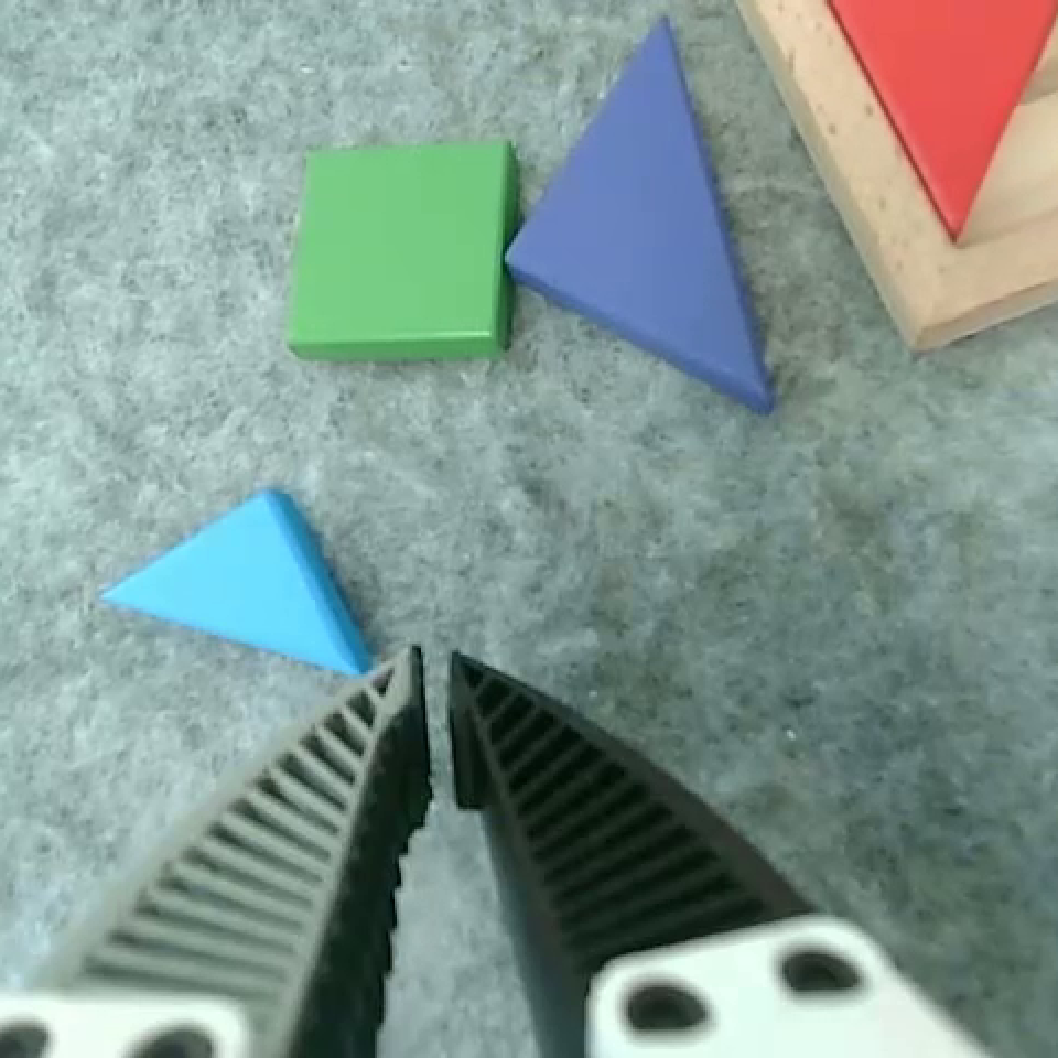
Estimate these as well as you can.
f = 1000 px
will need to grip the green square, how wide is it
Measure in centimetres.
3.5
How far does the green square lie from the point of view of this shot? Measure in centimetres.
16.1
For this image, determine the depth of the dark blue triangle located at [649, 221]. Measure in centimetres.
15.5
